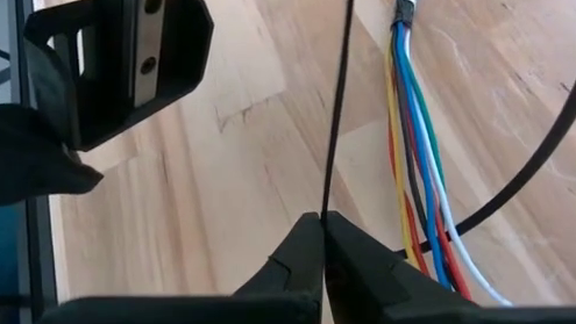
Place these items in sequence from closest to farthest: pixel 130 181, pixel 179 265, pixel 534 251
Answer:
1. pixel 534 251
2. pixel 179 265
3. pixel 130 181

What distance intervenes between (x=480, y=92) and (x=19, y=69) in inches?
10.51

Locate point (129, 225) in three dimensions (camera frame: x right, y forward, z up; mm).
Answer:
(-75, 177, -30)

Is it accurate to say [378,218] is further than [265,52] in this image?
No

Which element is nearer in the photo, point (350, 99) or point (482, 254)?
point (482, 254)

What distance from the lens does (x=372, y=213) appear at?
153mm

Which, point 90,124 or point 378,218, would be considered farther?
point 378,218

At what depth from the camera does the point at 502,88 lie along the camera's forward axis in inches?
6.31

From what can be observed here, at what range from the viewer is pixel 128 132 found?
0.197 metres

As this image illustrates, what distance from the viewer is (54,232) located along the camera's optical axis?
185 millimetres

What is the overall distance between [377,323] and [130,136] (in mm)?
171

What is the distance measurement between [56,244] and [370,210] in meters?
0.151

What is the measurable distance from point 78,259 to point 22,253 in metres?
0.034

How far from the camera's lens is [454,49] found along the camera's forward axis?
17.2 centimetres

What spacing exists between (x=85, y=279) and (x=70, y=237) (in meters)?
0.024

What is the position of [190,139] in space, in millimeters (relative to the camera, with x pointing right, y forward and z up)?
(-49, 187, 11)

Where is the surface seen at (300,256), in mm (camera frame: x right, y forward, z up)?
(3, 75, -19)

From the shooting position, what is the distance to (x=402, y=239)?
147 millimetres

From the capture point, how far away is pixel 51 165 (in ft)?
0.340

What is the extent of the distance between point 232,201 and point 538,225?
0.121 metres

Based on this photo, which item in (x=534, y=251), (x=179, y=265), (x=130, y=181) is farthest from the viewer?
(x=130, y=181)

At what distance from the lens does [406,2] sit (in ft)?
0.598

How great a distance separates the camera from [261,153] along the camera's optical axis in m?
0.175
